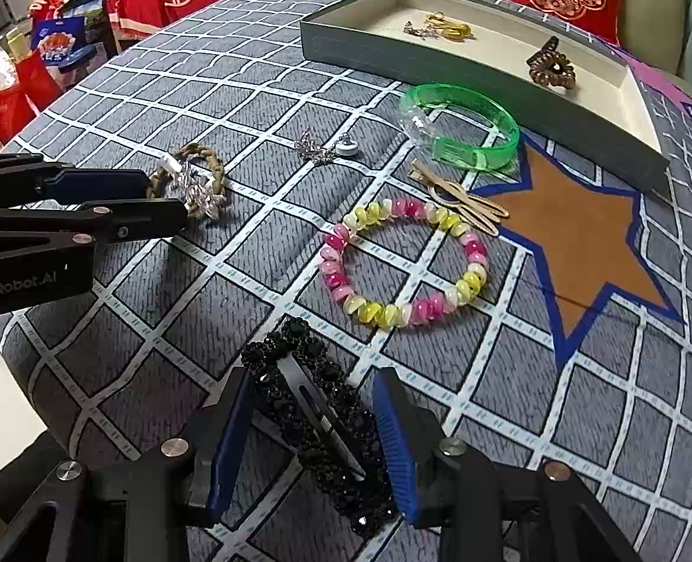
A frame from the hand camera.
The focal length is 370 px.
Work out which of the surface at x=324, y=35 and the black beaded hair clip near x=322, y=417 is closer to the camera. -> the black beaded hair clip near x=322, y=417
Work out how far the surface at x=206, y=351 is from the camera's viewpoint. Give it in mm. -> 133 millimetres
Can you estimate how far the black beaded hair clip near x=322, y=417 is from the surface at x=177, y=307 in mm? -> 78 millimetres
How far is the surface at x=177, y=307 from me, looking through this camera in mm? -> 143 millimetres
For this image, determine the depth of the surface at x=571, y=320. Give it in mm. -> 142 millimetres
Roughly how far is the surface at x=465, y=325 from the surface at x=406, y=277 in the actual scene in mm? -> 32 millimetres
